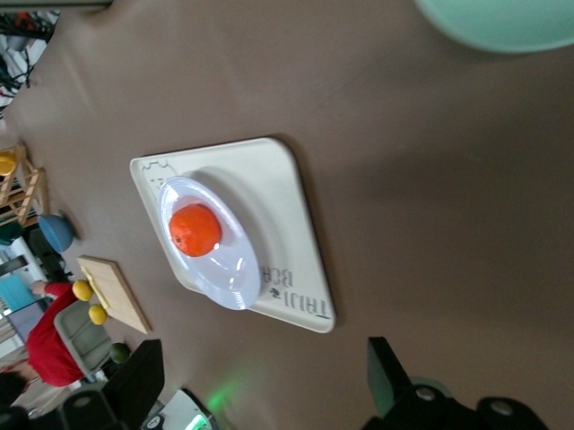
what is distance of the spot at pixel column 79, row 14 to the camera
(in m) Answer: Estimated at 0.528m.
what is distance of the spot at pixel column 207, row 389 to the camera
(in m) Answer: Estimated at 0.933m.
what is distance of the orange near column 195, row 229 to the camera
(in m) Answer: Estimated at 0.482m.
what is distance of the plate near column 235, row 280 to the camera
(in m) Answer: Estimated at 0.551m.
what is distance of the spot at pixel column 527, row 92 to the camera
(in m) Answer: Estimated at 0.223m.
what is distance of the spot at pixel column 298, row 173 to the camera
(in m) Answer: Estimated at 0.374m.
